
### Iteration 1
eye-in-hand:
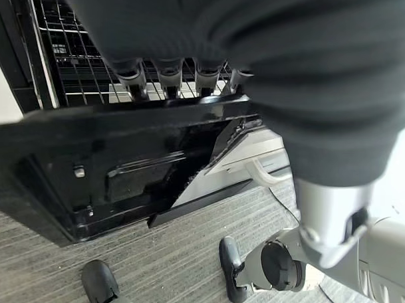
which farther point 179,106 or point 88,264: point 88,264
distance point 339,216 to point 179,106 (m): 0.100

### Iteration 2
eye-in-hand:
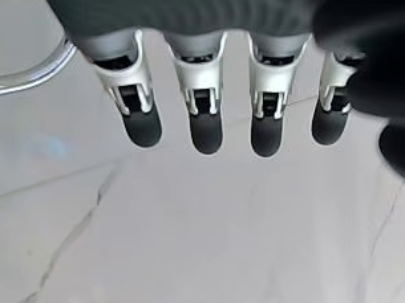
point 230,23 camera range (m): 0.098
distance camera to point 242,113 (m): 0.759
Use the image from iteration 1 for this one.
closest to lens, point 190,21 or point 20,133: point 190,21
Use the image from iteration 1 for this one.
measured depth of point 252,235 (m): 0.772
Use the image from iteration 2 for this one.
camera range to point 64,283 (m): 0.638
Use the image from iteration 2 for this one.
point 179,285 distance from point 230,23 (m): 0.688
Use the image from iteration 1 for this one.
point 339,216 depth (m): 0.105
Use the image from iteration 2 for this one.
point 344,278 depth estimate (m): 0.958
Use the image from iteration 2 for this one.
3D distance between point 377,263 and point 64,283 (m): 0.786
